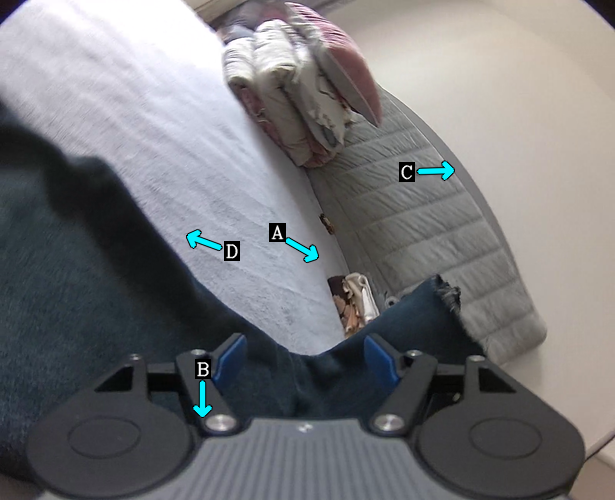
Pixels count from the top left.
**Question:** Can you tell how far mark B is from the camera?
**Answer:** Approx. 63 mm.

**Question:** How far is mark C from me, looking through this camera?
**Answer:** Approx. 1086 mm.

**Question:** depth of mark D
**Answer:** Approx. 286 mm.

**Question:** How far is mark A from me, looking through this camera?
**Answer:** Approx. 724 mm.

